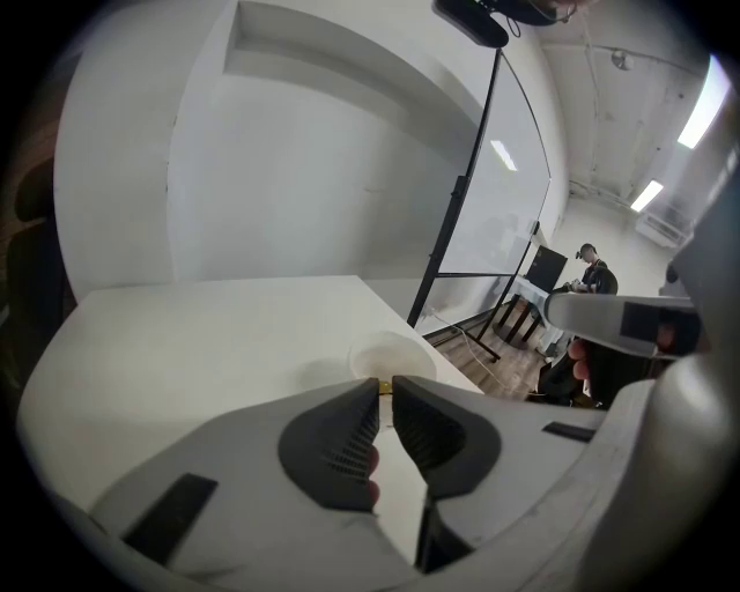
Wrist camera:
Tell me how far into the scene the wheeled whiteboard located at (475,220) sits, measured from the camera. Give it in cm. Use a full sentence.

The depth of the wheeled whiteboard located at (475,220) is 52.9 centimeters.

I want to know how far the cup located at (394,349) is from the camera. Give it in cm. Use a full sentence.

From where the picture was taken, the cup located at (394,349) is about 22.0 centimeters away.

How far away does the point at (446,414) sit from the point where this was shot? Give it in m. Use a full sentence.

The z-distance from the camera to the point at (446,414) is 0.061 meters.

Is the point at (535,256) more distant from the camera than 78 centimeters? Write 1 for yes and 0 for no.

1

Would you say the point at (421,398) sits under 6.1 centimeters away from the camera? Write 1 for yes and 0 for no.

0

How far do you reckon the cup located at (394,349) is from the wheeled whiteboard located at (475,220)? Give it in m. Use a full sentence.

The 3D distance between the cup located at (394,349) and the wheeled whiteboard located at (475,220) comes to 0.555 meters.

